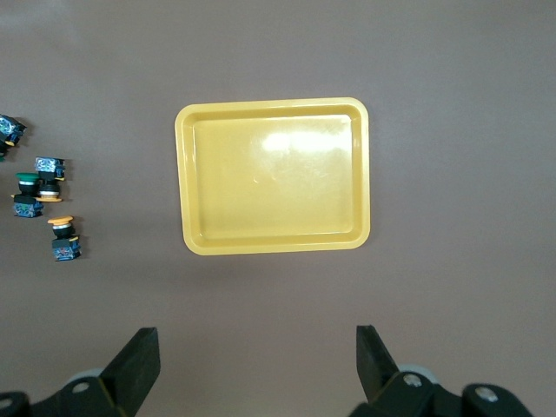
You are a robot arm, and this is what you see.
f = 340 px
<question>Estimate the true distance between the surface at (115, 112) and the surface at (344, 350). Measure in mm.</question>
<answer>The surface at (344, 350) lies at a distance from the surface at (115, 112) of about 616 mm.</answer>
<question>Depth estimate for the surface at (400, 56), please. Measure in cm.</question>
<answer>From the viewpoint of this photo, the surface at (400, 56) is 58.5 cm away.</answer>
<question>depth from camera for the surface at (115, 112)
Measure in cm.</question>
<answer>The camera is separated from the surface at (115, 112) by 60.1 cm.</answer>
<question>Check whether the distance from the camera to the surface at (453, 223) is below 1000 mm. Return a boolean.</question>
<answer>true</answer>
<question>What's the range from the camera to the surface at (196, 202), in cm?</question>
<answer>Measured from the camera, the surface at (196, 202) is 61.3 cm away.</answer>
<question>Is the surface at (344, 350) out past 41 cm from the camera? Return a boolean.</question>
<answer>true</answer>
